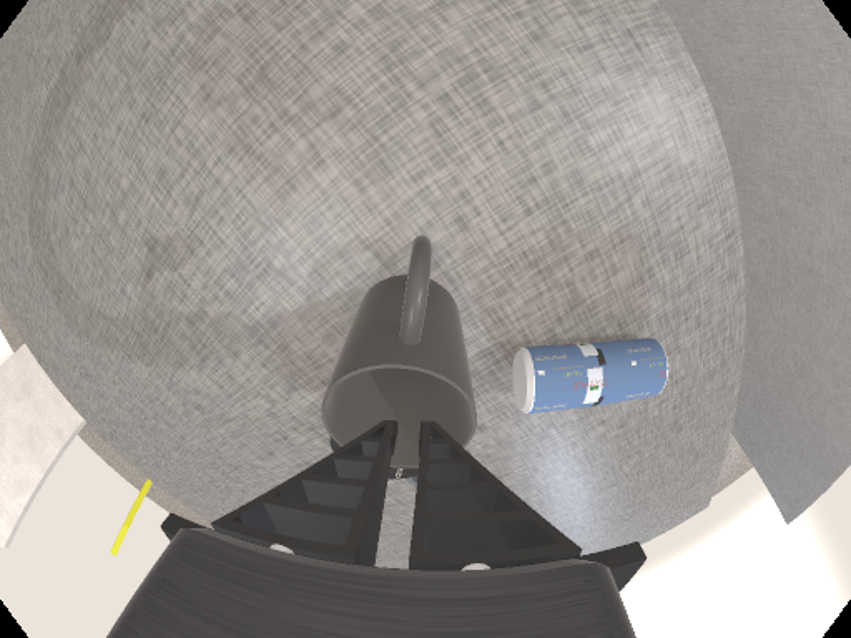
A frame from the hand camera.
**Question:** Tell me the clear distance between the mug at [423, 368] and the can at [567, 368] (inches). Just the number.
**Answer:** 2

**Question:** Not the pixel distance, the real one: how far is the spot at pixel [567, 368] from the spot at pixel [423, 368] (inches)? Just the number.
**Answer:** 5

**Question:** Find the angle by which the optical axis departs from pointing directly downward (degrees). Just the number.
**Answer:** 30

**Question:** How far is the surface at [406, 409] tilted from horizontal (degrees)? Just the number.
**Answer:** 90

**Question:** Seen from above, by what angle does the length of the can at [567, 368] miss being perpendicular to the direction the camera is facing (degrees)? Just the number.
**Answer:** 3

